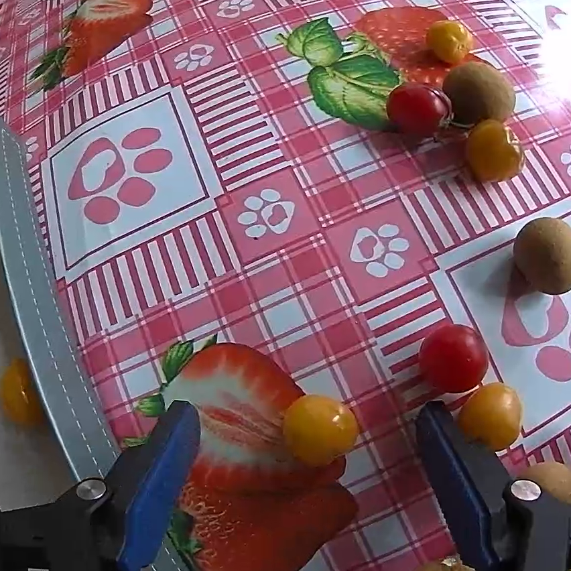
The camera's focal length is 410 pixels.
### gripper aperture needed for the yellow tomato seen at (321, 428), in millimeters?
21 mm or so.

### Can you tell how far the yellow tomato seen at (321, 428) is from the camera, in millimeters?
Its depth is about 108 mm.

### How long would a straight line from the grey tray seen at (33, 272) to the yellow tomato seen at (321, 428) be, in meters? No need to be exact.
~0.11 m

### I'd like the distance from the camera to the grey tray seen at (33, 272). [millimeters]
It's about 118 mm away.

